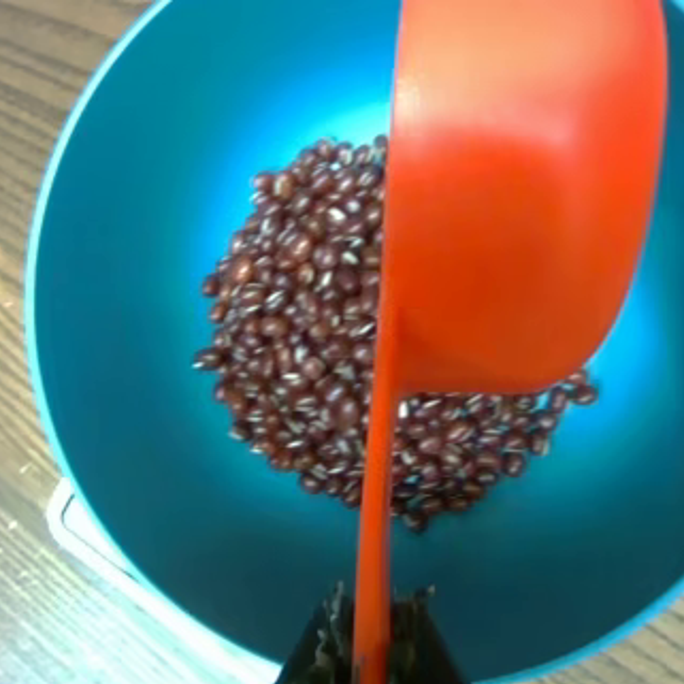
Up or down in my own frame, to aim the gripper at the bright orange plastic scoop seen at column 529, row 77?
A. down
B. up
B
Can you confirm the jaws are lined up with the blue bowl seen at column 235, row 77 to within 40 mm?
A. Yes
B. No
B
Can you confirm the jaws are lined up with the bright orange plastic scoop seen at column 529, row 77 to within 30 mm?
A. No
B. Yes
A
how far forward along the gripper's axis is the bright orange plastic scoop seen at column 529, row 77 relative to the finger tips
2.1 cm
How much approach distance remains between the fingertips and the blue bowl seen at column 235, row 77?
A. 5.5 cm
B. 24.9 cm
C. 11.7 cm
C
